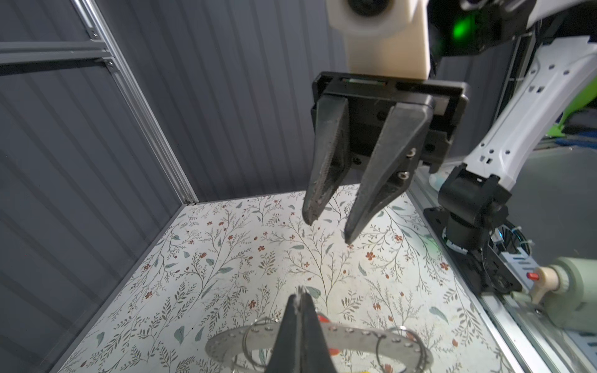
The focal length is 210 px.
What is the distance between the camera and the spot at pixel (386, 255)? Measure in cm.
42.7 centimeters

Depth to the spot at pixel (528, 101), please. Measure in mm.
297 millimeters

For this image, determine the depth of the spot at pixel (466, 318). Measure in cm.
31.6 centimeters

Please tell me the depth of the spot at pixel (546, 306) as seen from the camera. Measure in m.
0.293 meters

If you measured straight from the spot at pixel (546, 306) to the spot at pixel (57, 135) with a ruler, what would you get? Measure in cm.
89.9 centimeters

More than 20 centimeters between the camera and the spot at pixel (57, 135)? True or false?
true

